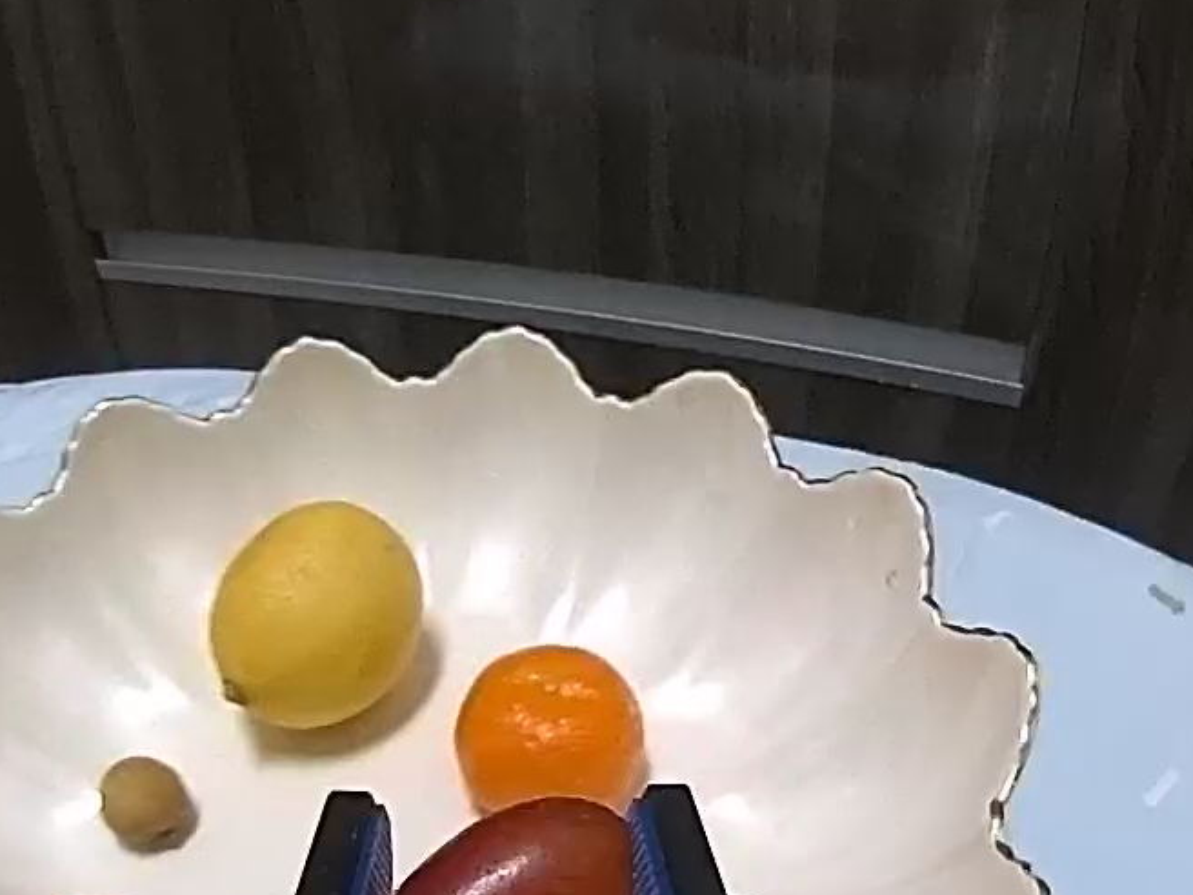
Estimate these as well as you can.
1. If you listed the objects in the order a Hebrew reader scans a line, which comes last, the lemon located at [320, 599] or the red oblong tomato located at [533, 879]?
The lemon
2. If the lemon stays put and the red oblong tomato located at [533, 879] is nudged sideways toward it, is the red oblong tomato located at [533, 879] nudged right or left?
Left
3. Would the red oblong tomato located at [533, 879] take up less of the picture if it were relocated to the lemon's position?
Yes
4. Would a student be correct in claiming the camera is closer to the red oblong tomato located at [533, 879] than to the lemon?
Yes
